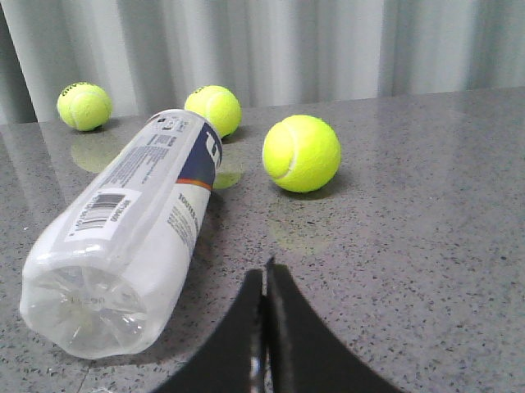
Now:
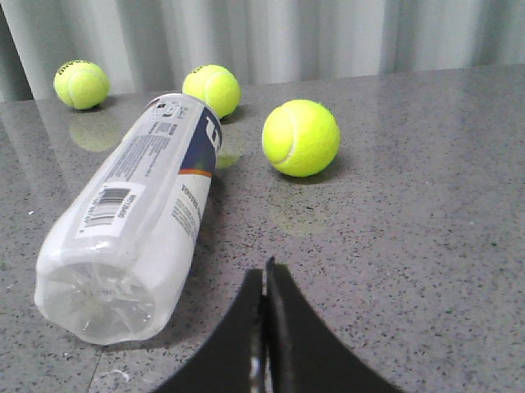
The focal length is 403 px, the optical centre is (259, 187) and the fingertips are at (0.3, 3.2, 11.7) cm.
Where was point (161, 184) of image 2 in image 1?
[158, 191]
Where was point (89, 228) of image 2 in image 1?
[80, 232]
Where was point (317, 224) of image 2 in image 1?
[318, 239]
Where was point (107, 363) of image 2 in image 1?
[94, 379]
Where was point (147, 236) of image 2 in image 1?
[140, 241]
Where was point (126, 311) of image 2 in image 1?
[116, 322]
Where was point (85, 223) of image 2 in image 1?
[76, 226]
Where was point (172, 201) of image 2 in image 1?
[168, 208]
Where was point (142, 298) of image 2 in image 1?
[133, 307]
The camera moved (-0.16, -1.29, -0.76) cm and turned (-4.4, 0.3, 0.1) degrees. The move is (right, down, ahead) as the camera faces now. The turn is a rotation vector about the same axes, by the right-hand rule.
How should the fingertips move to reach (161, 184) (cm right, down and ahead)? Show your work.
Same point in image 1: (158, 191)
Lens distortion: small
With the camera's turn undone = (158, 191) rotated by (4.4, -0.3, -0.1) degrees = (156, 160)
Shift in y = 160 - 184 = -24 px
Pixels from centre = 160 - 187 = -27 px
Depth = (focal length * move down - pixels from centre * move ahead) / shift = (403 * (-1.29) - (-27) * (-0.76)) / (-24) = (-519.87 - 20.52) / (-24) = -540.39 / (-24) = 22.5 cm
Right of the camera = (x - centre x) * depth / focal length = (161 - 259) * 22.5 / 403 = -5.5 cm
Down from the camera = (y - centre y) * depth / focal length = (184 - 187) * 22.5 / 403 = -0.2 cm
From the fingertips = (right, down, depth) - fingertips = (-5.5, -0.2, 22.5) - (0.3, 3.2, 11.7) = (-5.8, -3.4, 10.8) cm
Would closing now pinch that exact spot? no
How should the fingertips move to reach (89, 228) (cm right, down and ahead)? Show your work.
Same point in image 1: (80, 232)
Lens distortion: small
With the camera's turn undone = (80, 232) rotated by (4.4, -0.3, -0.1) degrees = (79, 201)
Shift in y = 201 - 228 = -27 px
Pixels from centre = 201 - 187 = 14 px
Depth = (focal length * move down - pixels from centre * move ahead) / shift = (403 * (-1.29) - 14 * (-0.76)) / (-27) = (-519.87 - (-10.64)) / (-27) = -509.23 / (-27) = 18.9 cm
Right of the camera = (x - centre x) * depth / focal length = (89 - 259) * 18.9 / 403 = -8.0 cm
Down from the camera = (y - centre y) * depth / focal length = (228 - 187) * 18.9 / 403 = 1.9 cm
From the fingertips = (right, down, depth) - fingertips = (-8.0, 1.9, 18.9) - (0.3, 3.2, 11.7) = (-8.3, -1.3, 7.2) cm
Would closing now pinch that exact spot? no
